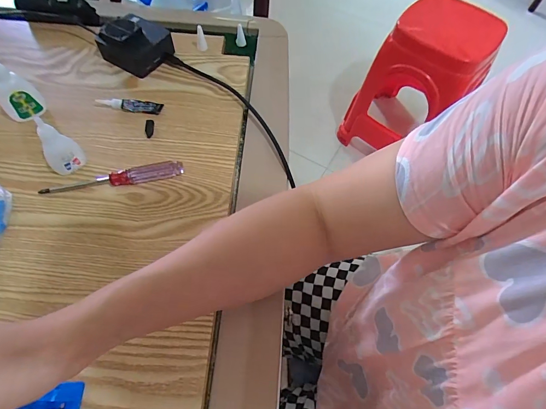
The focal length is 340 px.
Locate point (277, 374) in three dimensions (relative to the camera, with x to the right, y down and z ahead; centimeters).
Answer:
(0.6, 27.0, 53.9)

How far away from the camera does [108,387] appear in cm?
28.8

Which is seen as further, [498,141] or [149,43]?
[149,43]

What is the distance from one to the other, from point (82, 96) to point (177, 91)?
0.123 metres

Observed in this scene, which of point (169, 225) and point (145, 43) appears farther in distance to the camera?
point (145, 43)

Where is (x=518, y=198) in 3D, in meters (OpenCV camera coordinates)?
(0.146, -0.003, 0.202)

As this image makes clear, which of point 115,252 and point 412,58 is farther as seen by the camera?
point 412,58

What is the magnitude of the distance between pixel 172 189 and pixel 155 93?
0.153 meters

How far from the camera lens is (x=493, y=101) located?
0.209m

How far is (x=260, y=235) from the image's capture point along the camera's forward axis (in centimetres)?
28.0

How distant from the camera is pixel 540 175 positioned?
18.8 cm

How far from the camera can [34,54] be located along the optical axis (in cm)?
48.5

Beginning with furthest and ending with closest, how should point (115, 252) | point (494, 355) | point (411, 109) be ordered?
point (411, 109), point (115, 252), point (494, 355)

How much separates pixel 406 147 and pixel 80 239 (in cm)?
32.4

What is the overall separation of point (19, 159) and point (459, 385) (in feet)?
1.620

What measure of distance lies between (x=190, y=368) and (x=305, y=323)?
275 millimetres

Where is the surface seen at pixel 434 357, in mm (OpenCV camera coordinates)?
(130, 124, 275)

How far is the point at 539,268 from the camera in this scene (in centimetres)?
20.0

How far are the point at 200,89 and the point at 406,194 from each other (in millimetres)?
327

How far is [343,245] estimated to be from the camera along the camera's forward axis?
30.4cm

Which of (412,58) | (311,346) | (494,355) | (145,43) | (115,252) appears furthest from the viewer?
(412,58)

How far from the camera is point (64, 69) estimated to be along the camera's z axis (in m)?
0.471

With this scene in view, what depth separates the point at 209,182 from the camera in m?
0.392
